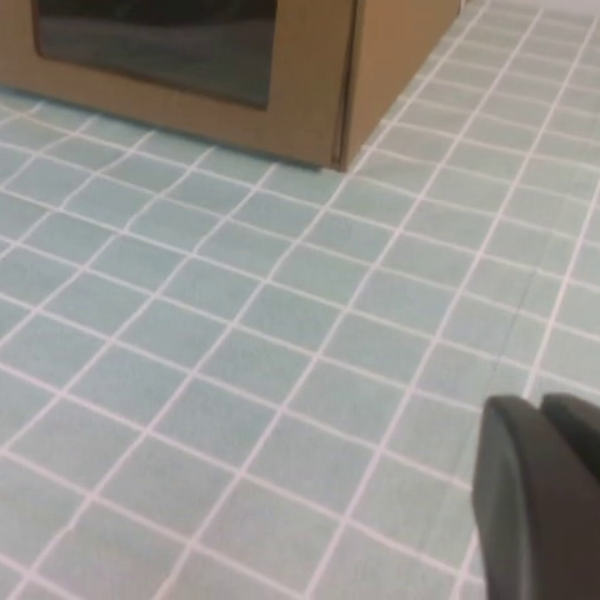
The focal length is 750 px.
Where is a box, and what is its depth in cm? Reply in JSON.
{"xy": [294, 80], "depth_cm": 46.4}
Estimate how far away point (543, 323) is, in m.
0.392
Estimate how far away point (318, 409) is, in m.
0.349
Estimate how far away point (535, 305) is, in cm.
40.2
